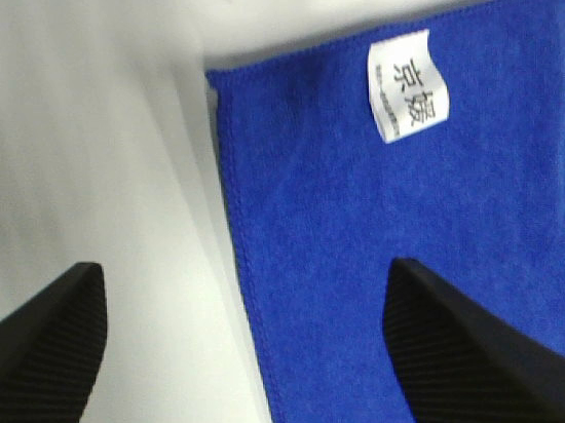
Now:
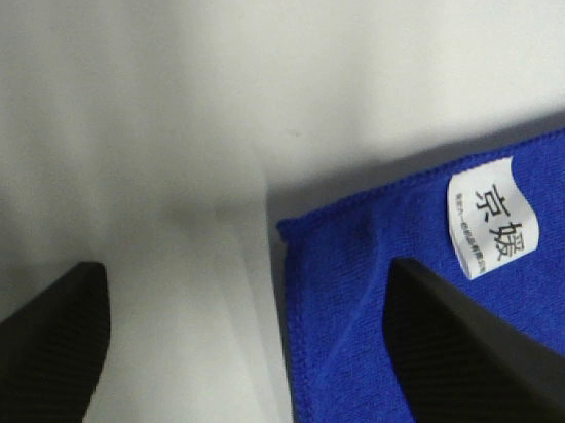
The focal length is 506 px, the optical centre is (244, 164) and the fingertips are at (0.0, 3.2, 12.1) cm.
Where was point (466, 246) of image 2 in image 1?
[384, 113]
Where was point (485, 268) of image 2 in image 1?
[399, 132]
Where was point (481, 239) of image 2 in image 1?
[397, 107]
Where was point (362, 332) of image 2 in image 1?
[293, 191]
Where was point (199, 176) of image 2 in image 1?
[143, 38]
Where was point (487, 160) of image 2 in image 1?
[403, 32]
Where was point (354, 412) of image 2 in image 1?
[289, 264]
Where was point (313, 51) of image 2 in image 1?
out of view
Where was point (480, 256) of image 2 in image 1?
[395, 121]
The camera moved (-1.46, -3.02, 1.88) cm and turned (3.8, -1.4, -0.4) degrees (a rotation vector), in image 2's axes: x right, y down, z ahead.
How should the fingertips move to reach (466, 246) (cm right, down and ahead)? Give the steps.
Match in image 1: (384, 113)
Lens distortion: small
Without the rotation = (384, 113) rotated by (-3.8, 1.4, 0.4) degrees = (397, 148)
Parallax in y = 148 - 246 = -98 px
Pixels from centre = 148 - 164 = -16 px
Depth = (focal length * move down - pixels from centre * move ahead) / parallax = (506 * (-3.02) - (-16) * 1.88) / (-98) = (-1528.12 - (-30.08)) / (-98) = -1498.04 / (-98) = 15.3 cm
Right of the camera = (x - centre x) * depth / focal length = (466 - 244) * 15.3 / 506 = 6.7 cm
Down from the camera = (y - centre y) * depth / focal length = (246 - 164) * 15.3 / 506 = 2.5 cm
Offset = (right, down, depth) - fingertips = (6.7, 2.5, 15.3) - (0.0, 3.2, 12.1) = (6.7, -0.7, 3.2) cm
Is that point where the fingertips would close? no
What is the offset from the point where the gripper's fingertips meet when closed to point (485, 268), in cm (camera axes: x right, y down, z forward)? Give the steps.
Match in image 1: (399, 132)
Lens distortion: small
Without the rotation = (399, 132) rotated by (-3.8, 1.4, 0.4) degrees = (412, 167)
Parallax in y = 167 - 268 = -101 px
Pixels from centre = 167 - 164 = 3 px
Depth = (focal length * move down - pixels from centre * move ahead) / parallax = (506 * (-3.02) - 3 * 1.88) / (-101) = (-1528.12 - 5.64) / (-101) = -1533.76 / (-101) = 15.2 cm
Right of the camera = (x - centre x) * depth / focal length = (485 - 244) * 15.2 / 506 = 7.2 cm
Down from the camera = (y - centre y) * depth / focal length = (268 - 164) * 15.2 / 506 = 3.1 cm
Offset = (right, down, depth) - fingertips = (7.2, 3.1, 15.2) - (0.0, 3.2, 12.1) = (7.2, -0.1, 3.1) cm
Is that point where the fingertips would close? no
